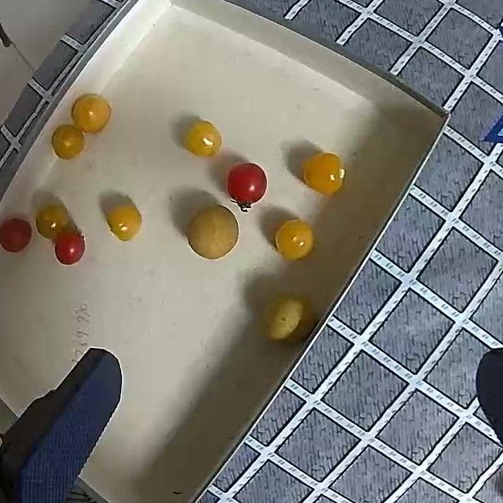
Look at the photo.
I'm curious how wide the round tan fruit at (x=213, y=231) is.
About 2.8 cm

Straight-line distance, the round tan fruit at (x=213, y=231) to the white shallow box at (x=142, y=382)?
About 10.2 cm

